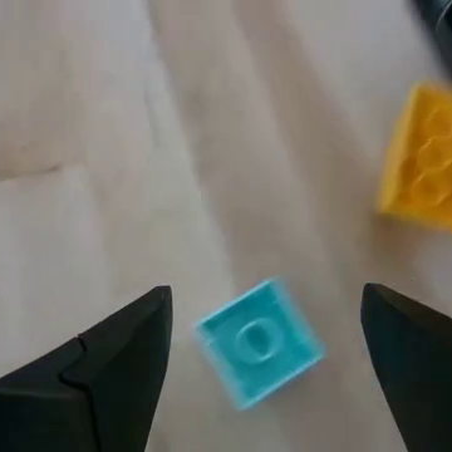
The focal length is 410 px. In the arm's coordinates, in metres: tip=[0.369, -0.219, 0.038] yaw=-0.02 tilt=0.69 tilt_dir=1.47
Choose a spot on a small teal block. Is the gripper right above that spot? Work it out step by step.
Small teal block: pixel (258, 342)
Where the gripper would land: (256, 316)
Gap right in the picture ≈ 0.000 m
Gap up in the picture ≈ -0.008 m
Picture right, in the arm's axes = (cos(yaw), sin(yaw)) = (cos(-0.02), sin(-0.02)) = (1.000, -0.020)
Picture up, in the arm's axes = (-sin(yaw), cos(yaw)) = (0.020, 1.000)
Move = gap right · picture right + gap up · picture up = 0.000 · (1.000, -0.020) + (-0.008) · (0.020, 1.000) = (0.000, -0.008) m
Target = tip + move = (0.369, -0.219) + (0.000, -0.008) = (0.369, -0.227) m
Distance to move = √(0.000² + (-0.008)²) = 0.008 m
Lined up (within 0.02 m)? 0.008 < 0.02, so yes
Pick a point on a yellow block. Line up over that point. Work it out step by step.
Yellow block: pixel (433, 156)
Where the gripper would land: (256, 316)
Gap right in the picture ≈ 0.074 m
Gap up in the picture ≈ 0.065 m
Picture right, in the arm's axes = (cos(yaw), sin(yaw)) = (cos(-0.02), sin(-0.02)) = (1.000, -0.020)
Picture up, in the arm's axes = (-sin(yaw), cos(yaw)) = (0.020, 1.000)
Move = gap right · picture right + gap up · picture up = 0.074 · (1.000, -0.020) + 0.065 · (0.020, 1.000) = (0.075, 0.064) m
Target = tip + move = (0.369, -0.219) + (0.075, 0.064) = (0.444, -0.155) m
Distance to move = √(0.075² + 0.064²) = 0.099 m
Already lined up (within 0.02 m)? 0.099 ≥ 0.02, so no
